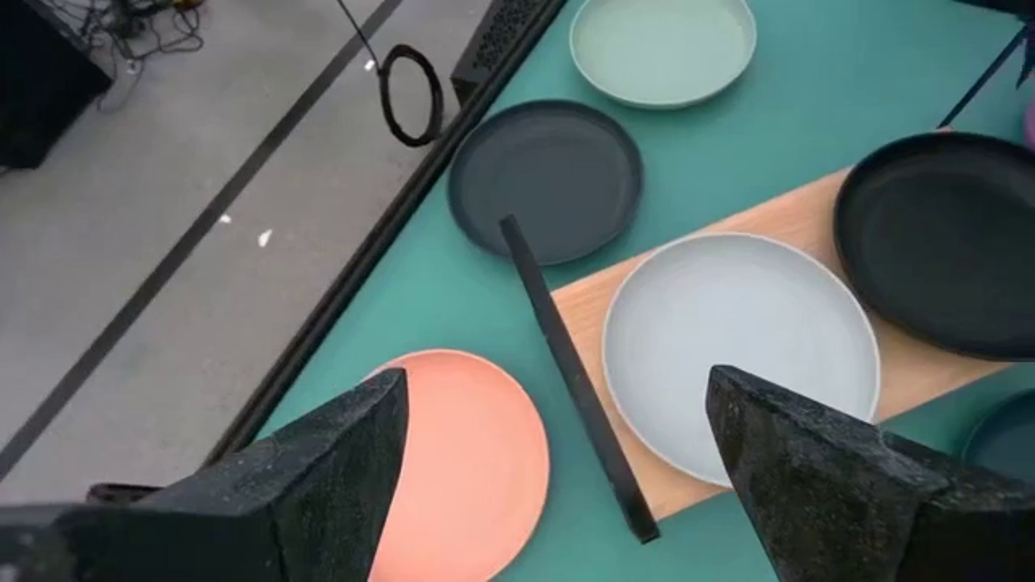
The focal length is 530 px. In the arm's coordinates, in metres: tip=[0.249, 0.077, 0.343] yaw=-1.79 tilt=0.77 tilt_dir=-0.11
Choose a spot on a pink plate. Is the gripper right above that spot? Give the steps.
Pink plate: at (461, 461)
Going straight down, the gripper lands at: (583, 491)
Error right in the image ≈ -0.099 m
Error up in the image ≈ 0.023 m
Image right, in the arm's axes = (cos(yaw), sin(yaw)) = (cos(-1.79), sin(-1.79)) = (-0.217, -0.976)
Image up, in the arm's axes = (-sin(yaw), cos(yaw)) = (0.976, -0.217)
Move = error right · image right + error up · image up = -0.099 · (-0.217, -0.976) + 0.023 · (0.976, -0.217) = (0.044, 0.092) m
New position = tip + move = (0.249, 0.077) + (0.044, 0.092) = (0.293, 0.169) m
Distance to move = √(0.044² + 0.092²) = 0.102 m
Lined up (within 0.02 m)? 0.102 ≥ 0.02, so no
